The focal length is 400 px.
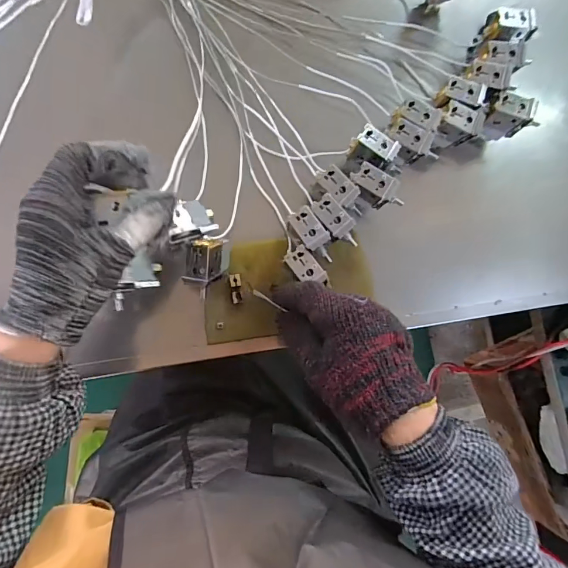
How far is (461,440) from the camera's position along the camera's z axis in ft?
0.979

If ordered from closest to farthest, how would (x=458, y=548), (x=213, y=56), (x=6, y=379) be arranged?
(x=6, y=379)
(x=458, y=548)
(x=213, y=56)

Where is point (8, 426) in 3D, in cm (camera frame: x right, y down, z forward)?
(-16.6, 8.6, 24.2)

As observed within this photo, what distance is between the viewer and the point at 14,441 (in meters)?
0.244

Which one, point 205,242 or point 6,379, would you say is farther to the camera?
point 205,242

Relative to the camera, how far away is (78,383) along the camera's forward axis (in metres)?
0.312

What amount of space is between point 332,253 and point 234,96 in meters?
0.191

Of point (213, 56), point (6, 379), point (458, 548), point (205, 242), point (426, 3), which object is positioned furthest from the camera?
point (426, 3)

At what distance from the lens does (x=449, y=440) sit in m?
0.289

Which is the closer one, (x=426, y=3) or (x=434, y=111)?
(x=434, y=111)

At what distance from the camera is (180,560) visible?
0.200m

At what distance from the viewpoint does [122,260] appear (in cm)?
26.2

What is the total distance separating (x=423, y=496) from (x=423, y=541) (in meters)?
0.036

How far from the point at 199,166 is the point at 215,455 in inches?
11.32

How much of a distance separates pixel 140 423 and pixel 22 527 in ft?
0.573

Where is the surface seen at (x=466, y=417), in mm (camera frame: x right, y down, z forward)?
(507, 370, 1117)

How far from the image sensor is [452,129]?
396mm

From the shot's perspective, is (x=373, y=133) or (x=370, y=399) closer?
(x=370, y=399)

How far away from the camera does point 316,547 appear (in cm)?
22.4

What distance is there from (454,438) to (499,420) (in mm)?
394

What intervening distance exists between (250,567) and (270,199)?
31.7 cm

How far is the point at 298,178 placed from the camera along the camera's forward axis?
1.370ft

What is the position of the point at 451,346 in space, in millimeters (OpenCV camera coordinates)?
(523, 194, 1253)
